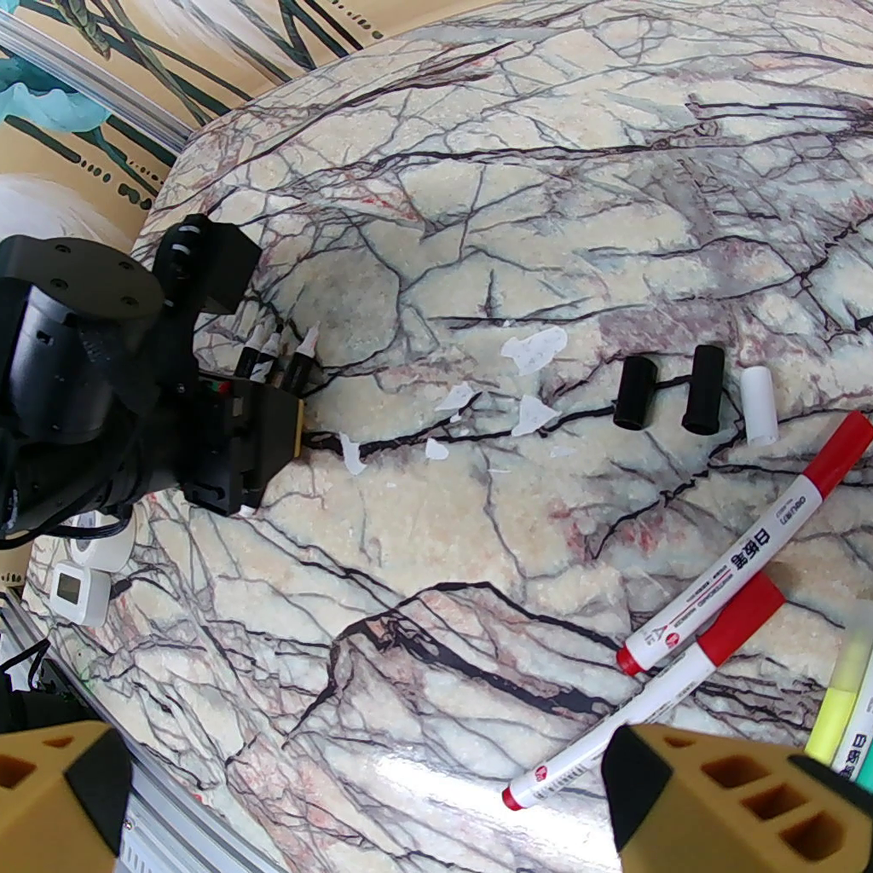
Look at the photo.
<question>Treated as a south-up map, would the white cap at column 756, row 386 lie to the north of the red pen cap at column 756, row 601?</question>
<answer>No</answer>
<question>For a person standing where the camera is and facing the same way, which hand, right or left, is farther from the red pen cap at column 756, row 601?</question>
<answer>Left</answer>
